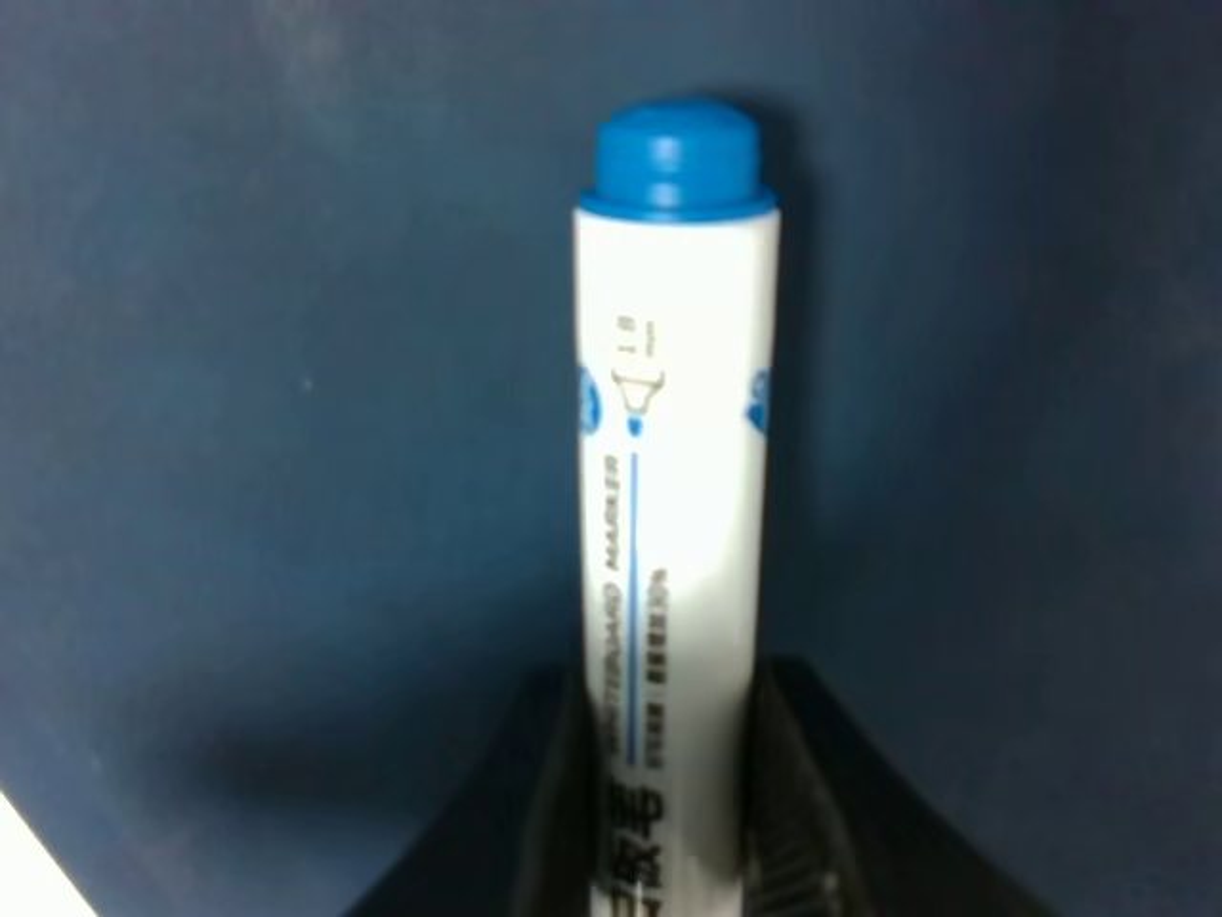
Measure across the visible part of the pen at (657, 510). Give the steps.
True size: about 1.6 cm
Edge pixels: (581, 510), (762, 510)
Size in the image = 762 - 581 = 181 px
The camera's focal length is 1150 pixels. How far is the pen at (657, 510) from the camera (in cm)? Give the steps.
Depth = focal length * true size / size in the image = 1150 * 1.6 / 181 = 10.2 cm
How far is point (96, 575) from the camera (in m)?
0.125
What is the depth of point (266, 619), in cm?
12.9
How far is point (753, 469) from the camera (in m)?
0.099
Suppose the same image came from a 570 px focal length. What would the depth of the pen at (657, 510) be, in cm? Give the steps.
Depth = focal length * true size / size in the image = 570 * 1.6 / 181 = 5.0 cm
